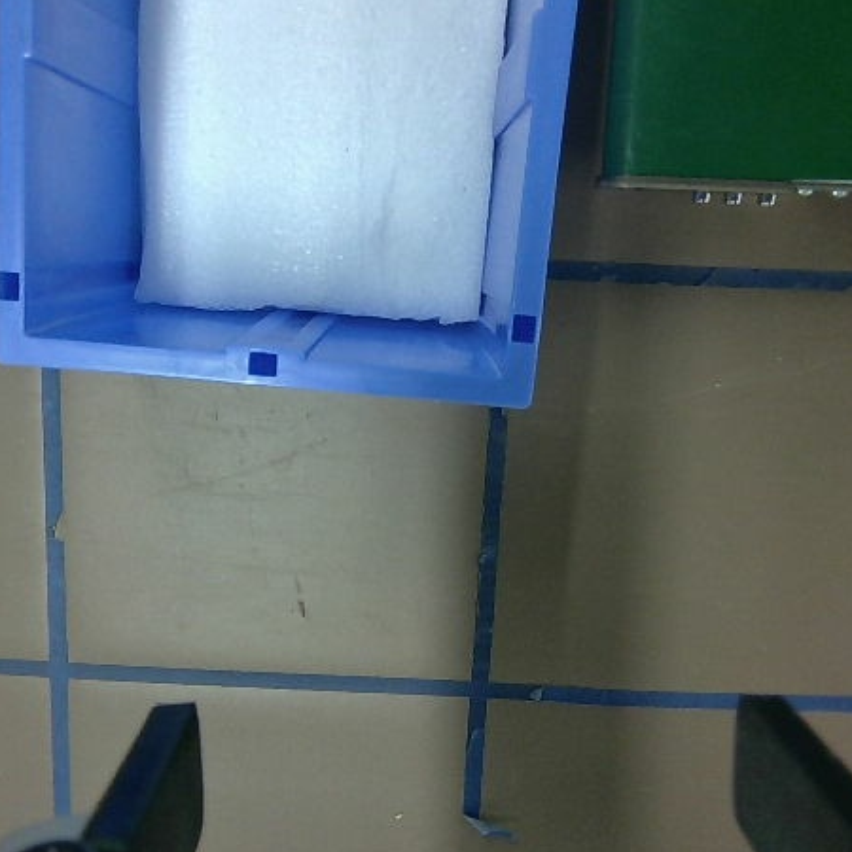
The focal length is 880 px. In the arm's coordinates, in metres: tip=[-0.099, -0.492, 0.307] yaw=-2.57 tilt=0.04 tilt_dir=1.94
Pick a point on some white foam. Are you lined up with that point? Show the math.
White foam: pixel (319, 84)
Where the gripper would land: (424, 430)
Gap right in the image ≈ -0.046 m
Gap up in the image ≈ 0.170 m
Image right, in the arm's axes = (cos(yaw), sin(yaw)) = (cos(-2.57), sin(-2.57)) = (-0.841, -0.541)
Image up, in the arm's axes = (-sin(yaw), cos(yaw)) = (0.541, -0.841)
Move = gap right × image right + gap up × image up = -0.046 × (-0.841, -0.541) + 0.170 × (0.541, -0.841) = (0.131, -0.118) m
New position = tip + move = (-0.099, -0.492) + (0.131, -0.118) = (0.032, -0.610) m
Distance to move = √(0.131² + (-0.118)²) = 0.176 m
Lined up (within 0.02 m)? 0.176 ≥ 0.02, so no
